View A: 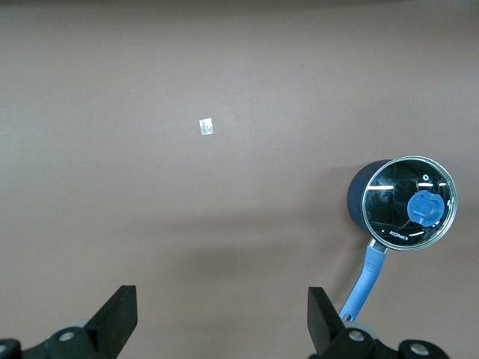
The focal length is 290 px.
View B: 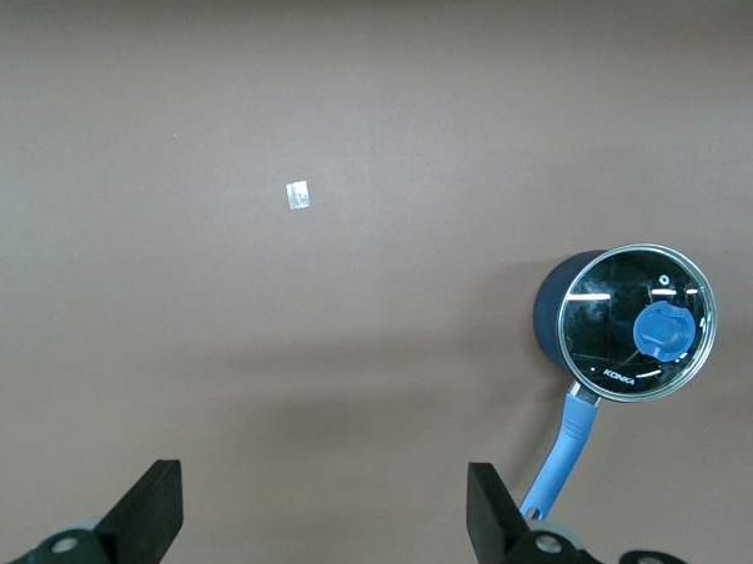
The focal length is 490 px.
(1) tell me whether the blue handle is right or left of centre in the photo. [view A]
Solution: Right.
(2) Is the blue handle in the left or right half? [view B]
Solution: Right.
